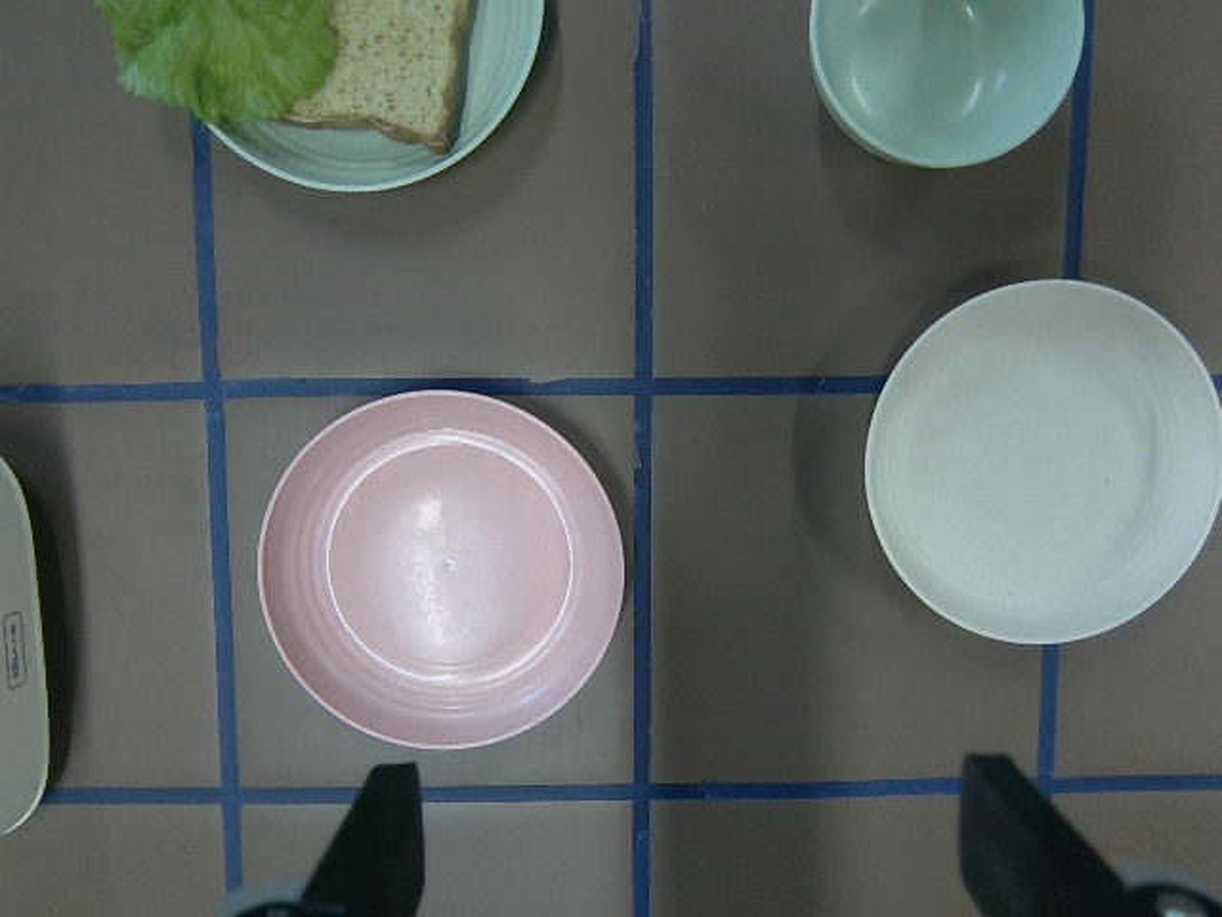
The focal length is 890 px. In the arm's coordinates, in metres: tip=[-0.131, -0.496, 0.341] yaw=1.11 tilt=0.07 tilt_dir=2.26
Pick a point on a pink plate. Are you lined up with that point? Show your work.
Pink plate: pixel (443, 553)
Spot straight below the gripper: (626, 529)
Gap right in the image ≈ -0.105 m
Gap up in the image ≈ -0.011 m
Image right, in the arm's axes = (cos(yaw), sin(yaw)) = (cos(1.11), sin(1.11)) = (0.445, 0.896)
Image up, in the arm's axes = (-sin(yaw), cos(yaw)) = (-0.896, 0.445)
Move = gap right · image right + gap up · image up = -0.105 · (0.445, 0.896) + (-0.011) · (-0.896, 0.445) = (-0.037, -0.099) m
Target = tip + move = (-0.131, -0.496) + (-0.037, -0.099) = (-0.168, -0.595) m
Distance to move = √((-0.037)² + (-0.099)²) = 0.106 m
Lined up (within 0.02 m)? 0.106 ≥ 0.02, so no
